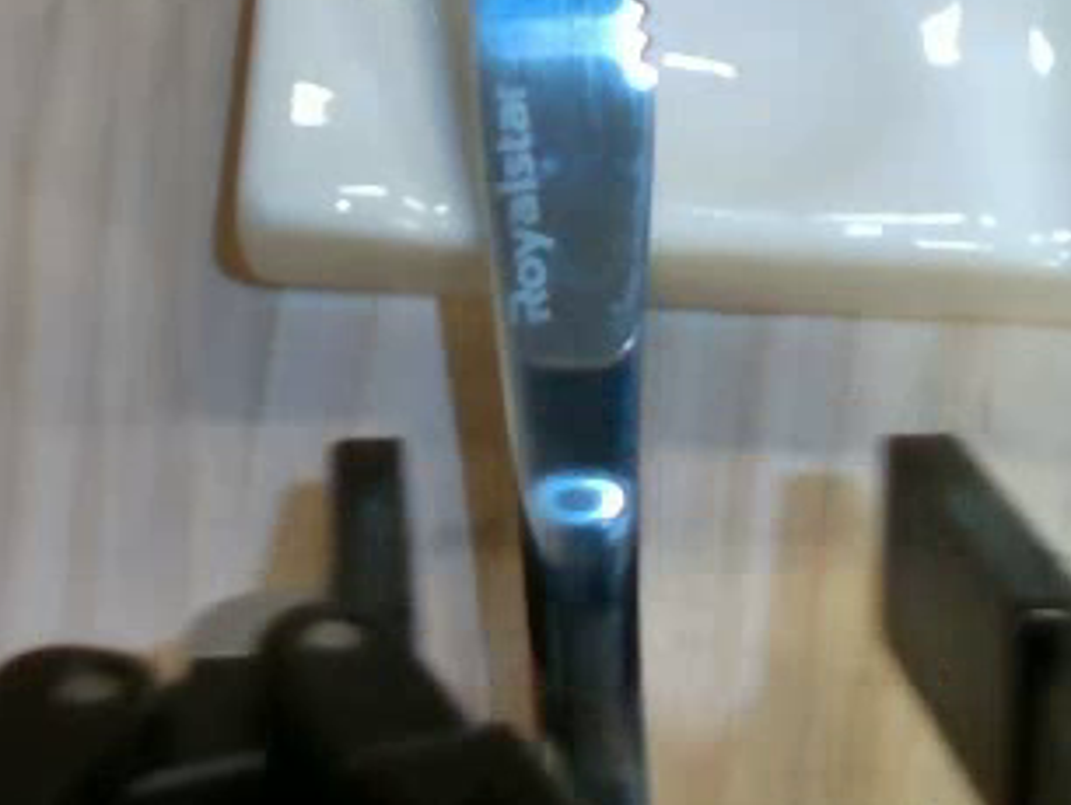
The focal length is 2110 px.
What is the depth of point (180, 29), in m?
0.245
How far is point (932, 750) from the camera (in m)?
0.220
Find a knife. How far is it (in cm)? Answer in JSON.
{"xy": [558, 15], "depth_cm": 21.8}
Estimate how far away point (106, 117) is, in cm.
24.4
